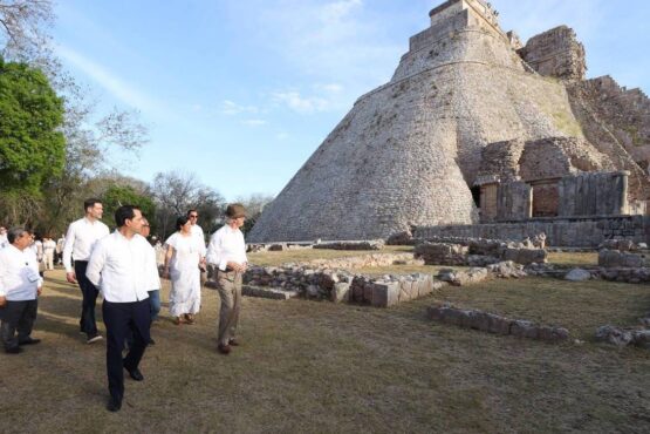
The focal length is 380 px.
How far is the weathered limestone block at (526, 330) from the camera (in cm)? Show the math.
Edges: (510, 327), (538, 331)
True size ~ 38.4 cm
Apparent size = sqrt((538 - 510)**2 + (331 - 327)**2) = 28 px
Distance from the camera = focal length * true size / apparent size = 380 * 38.4 / 28 = 521.1 cm
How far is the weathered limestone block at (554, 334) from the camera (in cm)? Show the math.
Edges: (538, 332), (569, 336)
True size ~ 41.0 cm
Apparent size = sqrt((569 - 538)**2 + (336 - 332)**2) = 31 px
Distance from the camera = focal length * true size / apparent size = 380 * 41.0 / 31 = 502.6 cm
